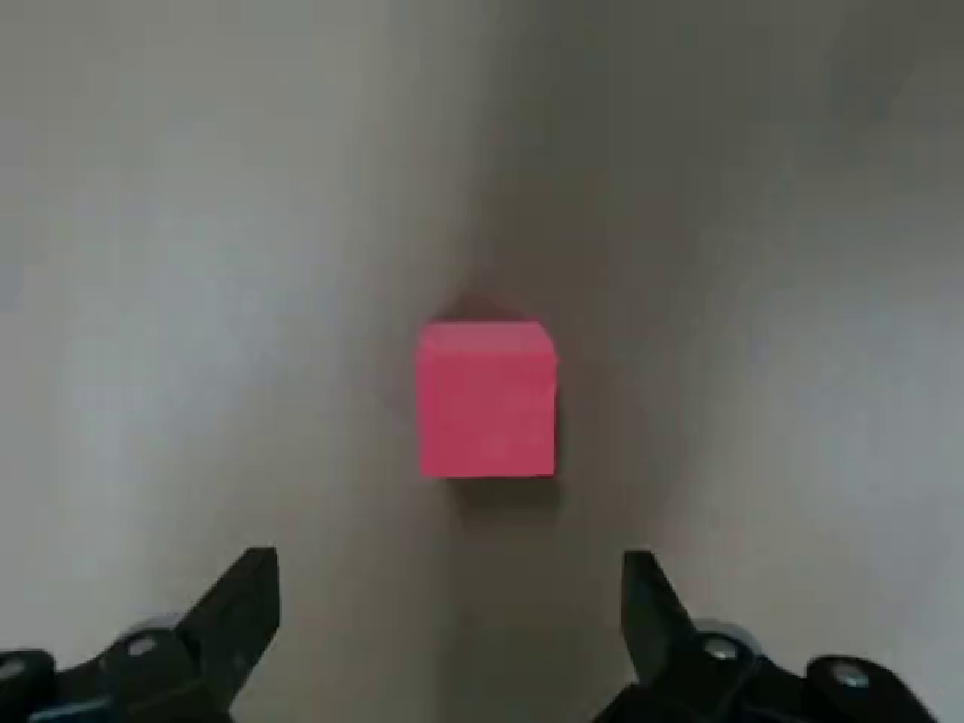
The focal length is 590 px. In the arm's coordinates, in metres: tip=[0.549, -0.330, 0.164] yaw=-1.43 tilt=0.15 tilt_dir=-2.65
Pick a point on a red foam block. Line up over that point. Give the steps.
Red foam block: at (485, 399)
Where the gripper would land: (457, 425)
Offset right in the image ≈ 0.012 m
Offset up in the image ≈ 0.011 m
Image right, in the arm's axes = (cos(yaw), sin(yaw)) = (cos(-1.43), sin(-1.43)) = (0.140, -0.990)
Image up, in the arm's axes = (-sin(yaw), cos(yaw)) = (0.990, 0.140)
Move = offset right × image right + offset up × image up = 0.012 × (0.140, -0.990) + 0.011 × (0.990, 0.140) = (0.013, -0.010) m
New position = tip + move = (0.549, -0.330) + (0.013, -0.010) = (0.562, -0.340) m
Distance to move = √(0.013² + (-0.010)²) = 0.016 m
Lined up already (within 0.02 m)? 0.016 < 0.02, so yes
